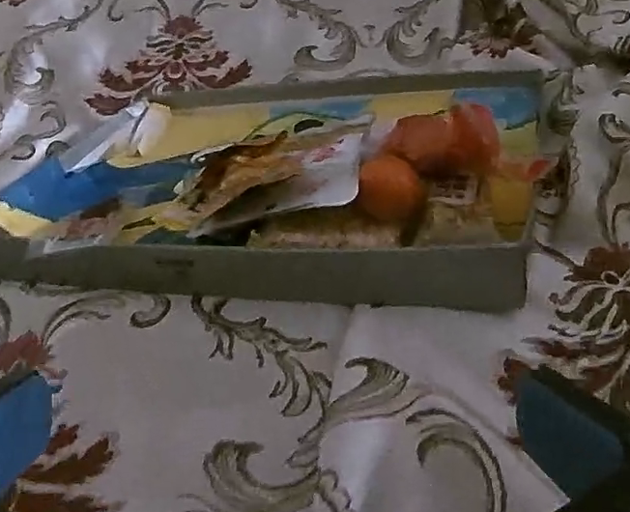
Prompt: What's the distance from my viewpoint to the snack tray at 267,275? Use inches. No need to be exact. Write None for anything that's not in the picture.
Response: 15

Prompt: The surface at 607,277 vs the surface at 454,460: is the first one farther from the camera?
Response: Yes

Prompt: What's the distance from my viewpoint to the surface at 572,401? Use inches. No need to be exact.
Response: 4

